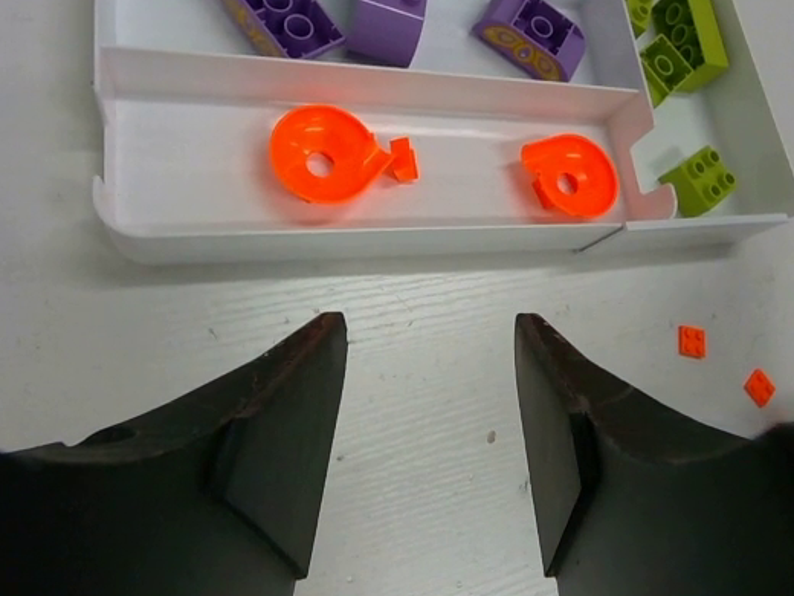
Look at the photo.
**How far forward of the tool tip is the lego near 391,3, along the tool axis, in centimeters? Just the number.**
18.1

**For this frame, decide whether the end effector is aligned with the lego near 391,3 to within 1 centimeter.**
no

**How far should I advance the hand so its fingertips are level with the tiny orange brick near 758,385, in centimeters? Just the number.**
7.8

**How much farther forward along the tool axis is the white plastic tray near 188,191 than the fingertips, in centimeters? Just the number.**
10.1

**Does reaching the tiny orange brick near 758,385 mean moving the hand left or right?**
right

